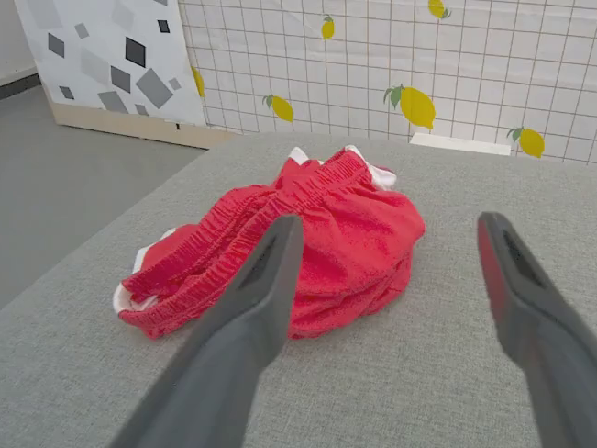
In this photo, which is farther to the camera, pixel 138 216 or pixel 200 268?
pixel 138 216

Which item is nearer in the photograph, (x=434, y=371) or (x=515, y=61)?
(x=434, y=371)

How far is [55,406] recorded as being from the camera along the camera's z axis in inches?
10.64

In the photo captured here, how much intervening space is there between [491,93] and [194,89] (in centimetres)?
73.1

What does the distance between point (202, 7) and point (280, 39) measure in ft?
0.647

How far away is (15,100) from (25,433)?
183.2cm

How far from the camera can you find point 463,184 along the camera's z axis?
0.399 metres

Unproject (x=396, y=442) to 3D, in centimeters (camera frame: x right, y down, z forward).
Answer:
(4.8, 10.6, 22.1)

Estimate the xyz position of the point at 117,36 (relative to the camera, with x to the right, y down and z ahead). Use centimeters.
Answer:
(-45.3, -47.6, 118.7)

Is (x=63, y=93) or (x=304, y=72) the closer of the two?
(x=304, y=72)

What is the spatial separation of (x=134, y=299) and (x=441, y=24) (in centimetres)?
79.1

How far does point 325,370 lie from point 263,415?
3.9 cm

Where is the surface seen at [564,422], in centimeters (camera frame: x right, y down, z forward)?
(4.2, 3.2, 6.7)

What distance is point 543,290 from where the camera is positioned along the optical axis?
3.45 inches

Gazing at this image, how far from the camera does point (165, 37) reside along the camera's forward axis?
1126 mm

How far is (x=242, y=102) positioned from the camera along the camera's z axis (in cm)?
114.7

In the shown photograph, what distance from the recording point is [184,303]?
0.277 metres

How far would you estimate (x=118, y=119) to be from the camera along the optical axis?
1.365 meters

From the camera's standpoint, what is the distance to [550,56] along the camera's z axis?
0.779 m

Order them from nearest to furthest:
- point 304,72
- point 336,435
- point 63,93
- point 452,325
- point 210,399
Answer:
point 210,399
point 336,435
point 452,325
point 304,72
point 63,93

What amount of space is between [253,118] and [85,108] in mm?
556

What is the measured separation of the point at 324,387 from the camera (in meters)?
0.250

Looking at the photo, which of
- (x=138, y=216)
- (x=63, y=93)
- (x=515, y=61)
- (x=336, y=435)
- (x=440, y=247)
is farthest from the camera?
(x=63, y=93)
